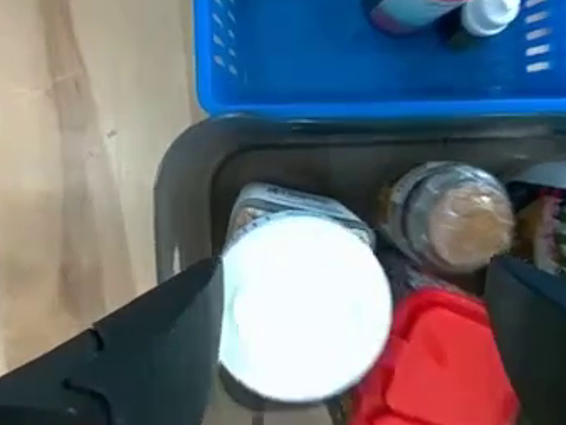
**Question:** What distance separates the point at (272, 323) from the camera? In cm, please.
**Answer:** 13.0 cm, roughly.

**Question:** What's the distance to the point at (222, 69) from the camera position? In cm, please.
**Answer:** Its depth is about 19.2 cm.

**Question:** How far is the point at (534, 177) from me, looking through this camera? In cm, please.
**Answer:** It's 20.8 cm away.

